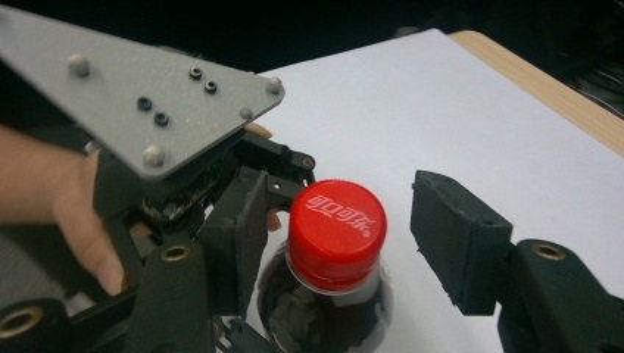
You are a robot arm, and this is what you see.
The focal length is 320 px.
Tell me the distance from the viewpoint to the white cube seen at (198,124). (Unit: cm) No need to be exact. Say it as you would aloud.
Not in this picture

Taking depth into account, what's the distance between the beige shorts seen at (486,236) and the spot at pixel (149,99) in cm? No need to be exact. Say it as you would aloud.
Not visible

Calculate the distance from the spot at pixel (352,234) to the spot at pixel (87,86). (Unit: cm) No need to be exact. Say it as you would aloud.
Nine centimetres

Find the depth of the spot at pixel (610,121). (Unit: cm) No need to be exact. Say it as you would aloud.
Forty-two centimetres

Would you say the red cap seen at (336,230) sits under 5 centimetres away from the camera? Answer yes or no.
No

